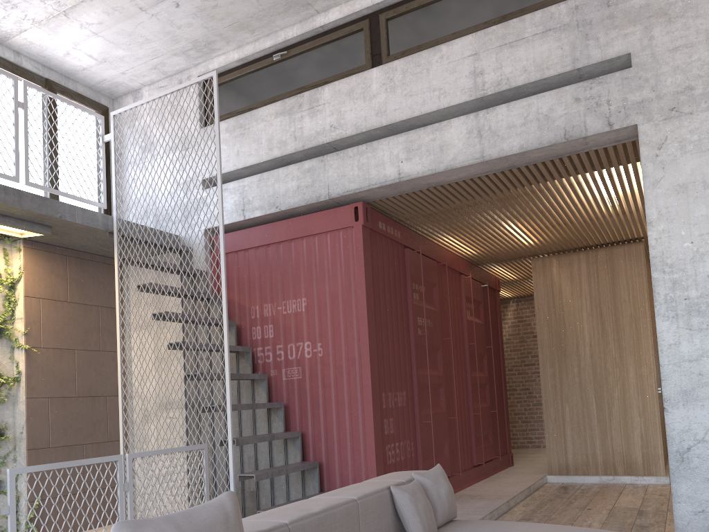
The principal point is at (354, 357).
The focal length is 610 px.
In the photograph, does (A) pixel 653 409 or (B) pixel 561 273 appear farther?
(B) pixel 561 273

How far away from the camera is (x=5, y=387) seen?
19.5 feet

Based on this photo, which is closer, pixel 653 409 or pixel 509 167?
pixel 509 167

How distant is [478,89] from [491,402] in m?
5.14

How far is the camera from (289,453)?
19.7ft

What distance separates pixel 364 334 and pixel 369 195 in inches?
52.7

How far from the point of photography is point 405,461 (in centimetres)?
627

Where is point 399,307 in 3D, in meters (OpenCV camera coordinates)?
(0.48, -0.54, 6.48)

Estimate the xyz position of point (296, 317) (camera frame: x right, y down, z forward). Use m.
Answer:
(-0.59, -0.40, 6.15)

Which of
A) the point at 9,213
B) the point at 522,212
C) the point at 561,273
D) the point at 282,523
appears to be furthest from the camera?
the point at 561,273

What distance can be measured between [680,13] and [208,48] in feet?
14.8

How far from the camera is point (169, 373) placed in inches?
268

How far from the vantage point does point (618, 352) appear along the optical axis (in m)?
8.18

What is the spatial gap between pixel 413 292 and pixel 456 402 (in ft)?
4.76

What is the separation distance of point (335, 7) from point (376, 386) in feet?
12.1

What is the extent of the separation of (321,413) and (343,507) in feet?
9.75

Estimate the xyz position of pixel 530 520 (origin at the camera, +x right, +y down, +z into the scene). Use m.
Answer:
(1.77, 1.64, 6.09)

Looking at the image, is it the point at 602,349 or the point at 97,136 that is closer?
the point at 97,136

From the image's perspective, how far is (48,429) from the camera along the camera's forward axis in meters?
6.10

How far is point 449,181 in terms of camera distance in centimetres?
556

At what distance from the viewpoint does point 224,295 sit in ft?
16.9

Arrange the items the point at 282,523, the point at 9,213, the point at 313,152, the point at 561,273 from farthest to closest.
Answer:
the point at 561,273, the point at 313,152, the point at 9,213, the point at 282,523

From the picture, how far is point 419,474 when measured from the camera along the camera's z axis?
3843mm
